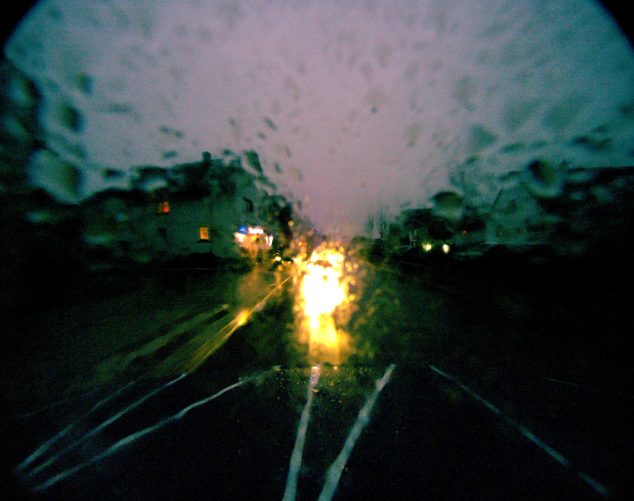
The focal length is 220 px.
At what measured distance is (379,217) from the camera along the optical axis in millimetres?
23206

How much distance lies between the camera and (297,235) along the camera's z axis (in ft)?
166

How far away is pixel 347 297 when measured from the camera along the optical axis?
8.24 m

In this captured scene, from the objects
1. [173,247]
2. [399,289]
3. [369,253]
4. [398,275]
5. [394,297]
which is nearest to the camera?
[394,297]

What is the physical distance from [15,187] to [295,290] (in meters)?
8.10

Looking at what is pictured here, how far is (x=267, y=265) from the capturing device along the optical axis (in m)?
21.4

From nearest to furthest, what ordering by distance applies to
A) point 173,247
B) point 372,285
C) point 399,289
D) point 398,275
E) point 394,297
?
point 394,297, point 399,289, point 372,285, point 398,275, point 173,247

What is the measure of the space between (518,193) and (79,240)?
44630mm

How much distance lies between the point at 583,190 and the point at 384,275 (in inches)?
891

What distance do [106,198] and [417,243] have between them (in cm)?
5458

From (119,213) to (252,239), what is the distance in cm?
1223

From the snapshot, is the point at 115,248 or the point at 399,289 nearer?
the point at 399,289

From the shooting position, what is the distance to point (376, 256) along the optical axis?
2371 cm

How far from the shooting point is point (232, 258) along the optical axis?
57.1ft

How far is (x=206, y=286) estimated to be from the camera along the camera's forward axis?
10.3 meters

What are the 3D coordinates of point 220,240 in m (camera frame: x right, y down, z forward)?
(-7.81, -0.98, 17.71)

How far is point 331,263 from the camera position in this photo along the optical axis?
1745 centimetres

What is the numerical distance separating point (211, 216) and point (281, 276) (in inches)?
327

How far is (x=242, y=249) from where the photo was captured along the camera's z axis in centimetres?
1811

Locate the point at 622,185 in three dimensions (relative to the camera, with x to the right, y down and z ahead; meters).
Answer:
(28.70, -6.37, 20.98)

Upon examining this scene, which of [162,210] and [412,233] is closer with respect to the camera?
[162,210]

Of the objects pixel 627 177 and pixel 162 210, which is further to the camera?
pixel 627 177

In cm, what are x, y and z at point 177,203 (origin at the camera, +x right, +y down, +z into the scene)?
(-1180, -415, 1868)
